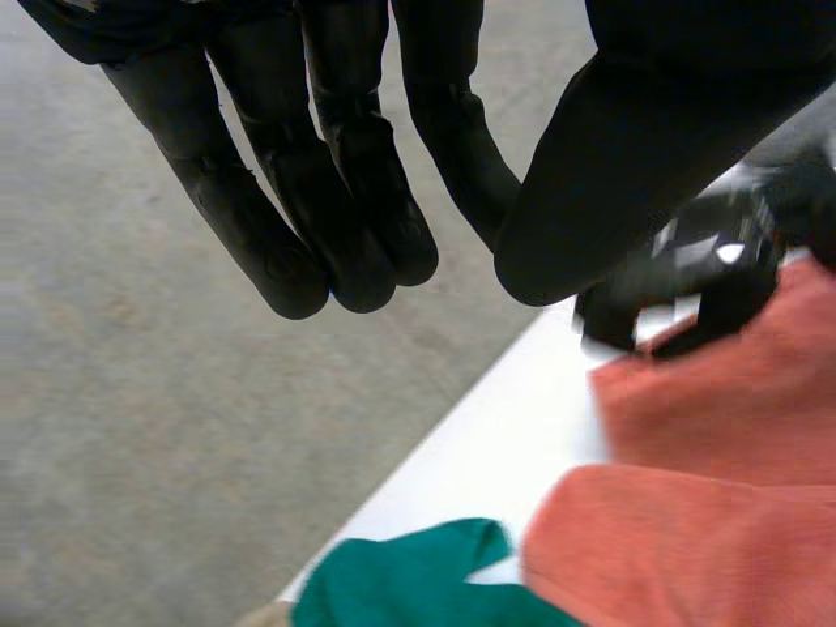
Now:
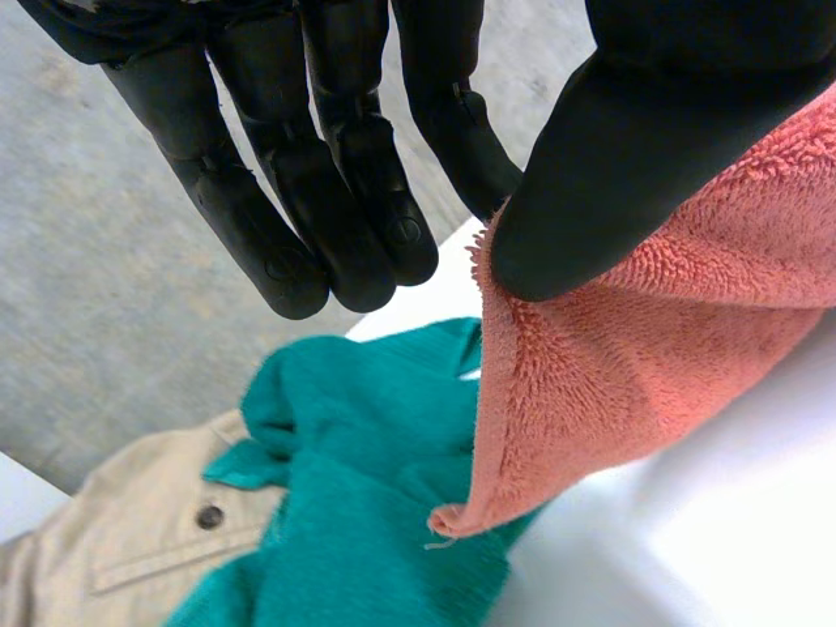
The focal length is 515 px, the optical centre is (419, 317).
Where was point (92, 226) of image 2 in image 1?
[140, 430]
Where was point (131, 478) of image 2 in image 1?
out of view
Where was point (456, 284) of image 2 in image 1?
[459, 467]
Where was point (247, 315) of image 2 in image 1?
[271, 498]
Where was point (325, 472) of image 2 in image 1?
out of view
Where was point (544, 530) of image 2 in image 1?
out of view
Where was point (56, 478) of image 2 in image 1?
out of view
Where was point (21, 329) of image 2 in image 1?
[69, 529]
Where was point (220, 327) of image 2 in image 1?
[246, 511]
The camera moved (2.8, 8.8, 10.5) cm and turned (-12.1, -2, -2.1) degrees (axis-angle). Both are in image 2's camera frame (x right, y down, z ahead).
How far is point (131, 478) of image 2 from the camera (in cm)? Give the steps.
In image 1: out of view, so can't triangulate
Estimated depth ≈ 38.7 cm
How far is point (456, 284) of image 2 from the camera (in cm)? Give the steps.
In image 1: (459, 467)
Lens distortion: small
Without the rotation = (459, 467) rotated by (12.1, 2, 2.1) degrees = (472, 356)
Shift in y = 356 - 284 = 72 px
Pixels from centre = 356 - 317 = 39 px
Depth = (focal length × move down - pixels from centre × move ahead) / shift = (515 × 8.8 - 39 × 10.5) / 72 = (4532 - 409.5) / 72 = 4122.5 / 72 = 57.3 cm
